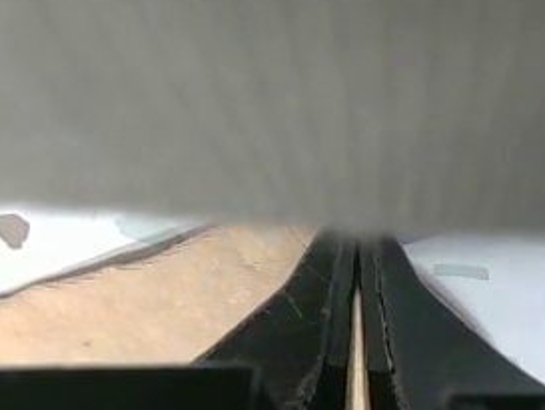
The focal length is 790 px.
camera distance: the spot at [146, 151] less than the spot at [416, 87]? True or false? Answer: false
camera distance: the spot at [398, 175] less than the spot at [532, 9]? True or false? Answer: false
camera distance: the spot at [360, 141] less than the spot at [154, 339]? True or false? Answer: true
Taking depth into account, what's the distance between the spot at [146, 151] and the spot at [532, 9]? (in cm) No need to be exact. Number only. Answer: 7
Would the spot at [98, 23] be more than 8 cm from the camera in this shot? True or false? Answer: true
